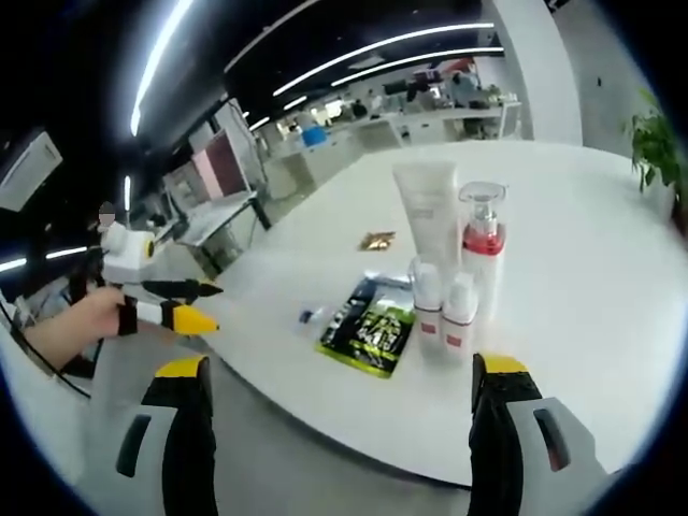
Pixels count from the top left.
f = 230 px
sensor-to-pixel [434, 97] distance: 304 cm
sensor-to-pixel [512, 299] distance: 23 cm
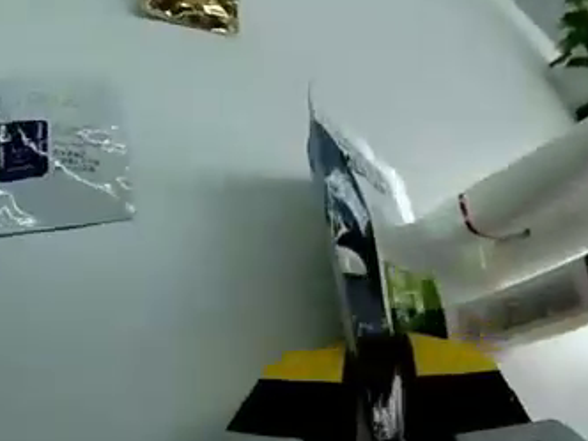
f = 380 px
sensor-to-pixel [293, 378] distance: 9 cm
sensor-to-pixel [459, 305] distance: 19 cm
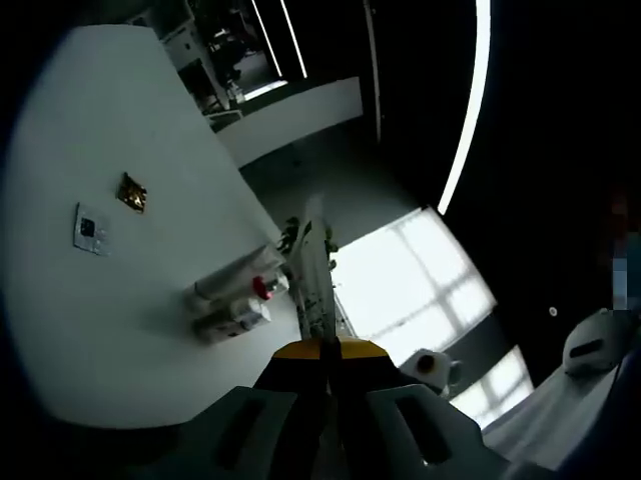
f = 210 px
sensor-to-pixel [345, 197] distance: 304 cm
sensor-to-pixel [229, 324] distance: 28 cm
